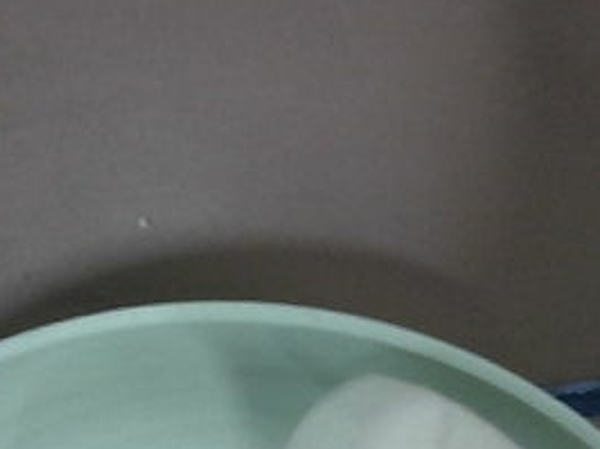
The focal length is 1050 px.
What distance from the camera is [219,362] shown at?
0.601 feet

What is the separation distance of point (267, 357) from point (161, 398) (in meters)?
0.022

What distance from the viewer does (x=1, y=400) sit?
0.599 ft

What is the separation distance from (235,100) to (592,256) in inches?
2.80

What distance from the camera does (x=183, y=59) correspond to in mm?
191

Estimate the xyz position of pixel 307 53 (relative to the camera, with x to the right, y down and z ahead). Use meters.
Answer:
(0.002, -0.030, 0.189)

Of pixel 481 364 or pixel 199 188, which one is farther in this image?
pixel 199 188

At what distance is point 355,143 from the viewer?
0.625 feet

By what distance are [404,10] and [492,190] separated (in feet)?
0.117

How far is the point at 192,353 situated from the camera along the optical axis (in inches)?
7.14

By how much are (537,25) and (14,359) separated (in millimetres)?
107

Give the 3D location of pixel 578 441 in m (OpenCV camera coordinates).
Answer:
(0.047, 0.036, 0.171)

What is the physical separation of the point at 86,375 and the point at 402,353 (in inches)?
2.17

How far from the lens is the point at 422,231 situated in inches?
7.56

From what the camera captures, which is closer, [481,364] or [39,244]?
[481,364]

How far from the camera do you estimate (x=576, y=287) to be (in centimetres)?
19.2

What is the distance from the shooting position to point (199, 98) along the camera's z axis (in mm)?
191

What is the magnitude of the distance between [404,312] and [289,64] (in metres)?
0.050

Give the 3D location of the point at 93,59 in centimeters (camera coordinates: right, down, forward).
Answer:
(-3.6, -2.9, 19.2)

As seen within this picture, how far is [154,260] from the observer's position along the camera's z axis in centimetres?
19.6
